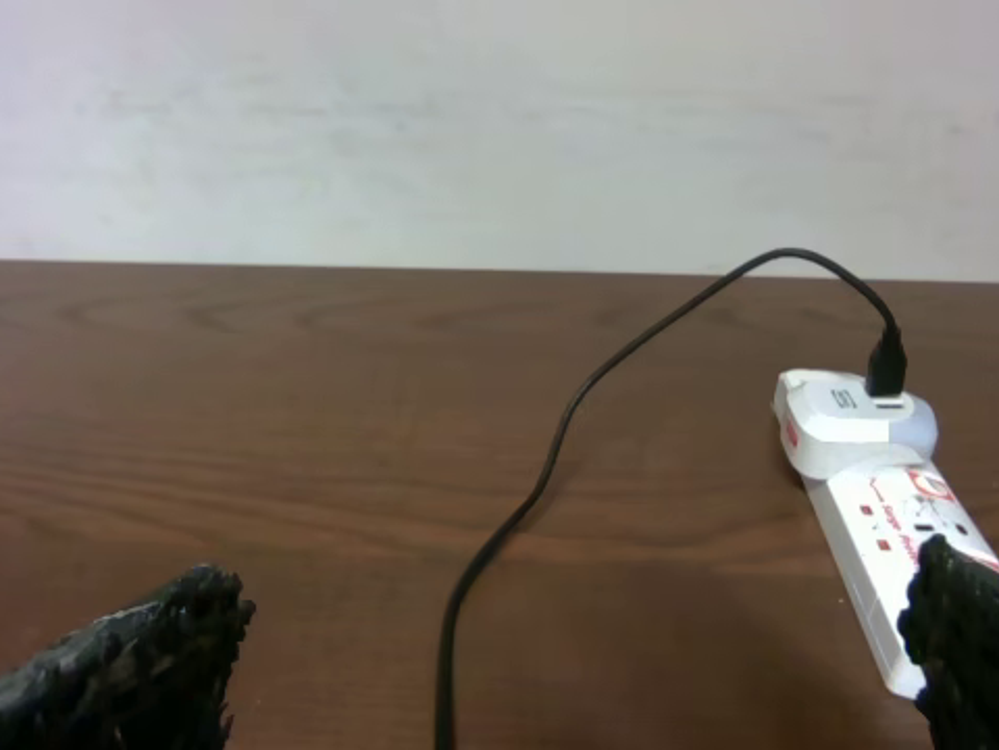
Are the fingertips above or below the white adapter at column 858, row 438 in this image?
The fingertips appear below the white adapter at column 858, row 438 in the image.
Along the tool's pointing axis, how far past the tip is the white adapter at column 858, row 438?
Around 8.3 in to go.
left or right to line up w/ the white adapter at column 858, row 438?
Right!
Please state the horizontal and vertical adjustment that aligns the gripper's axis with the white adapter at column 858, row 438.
You'd move 5.7 in to the right and 3.7 in down.
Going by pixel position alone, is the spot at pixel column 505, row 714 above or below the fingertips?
In the picture, the spot at pixel column 505, row 714 is below the fingertips.
